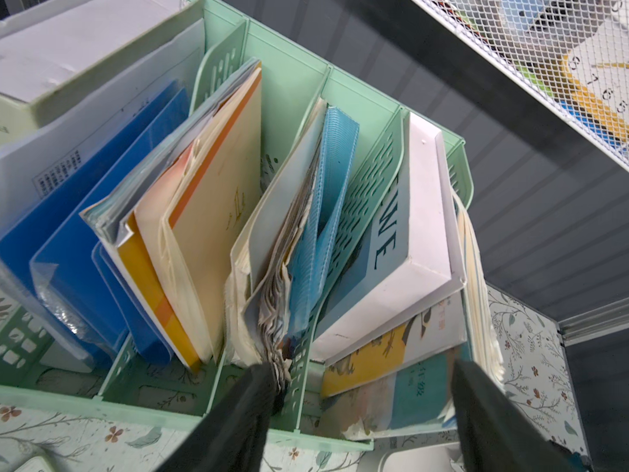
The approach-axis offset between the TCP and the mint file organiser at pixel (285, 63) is 24.8 cm.
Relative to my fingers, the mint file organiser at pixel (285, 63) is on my left.
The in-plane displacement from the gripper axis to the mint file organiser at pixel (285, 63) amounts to 7.0 cm to the left and 8.0 cm up.
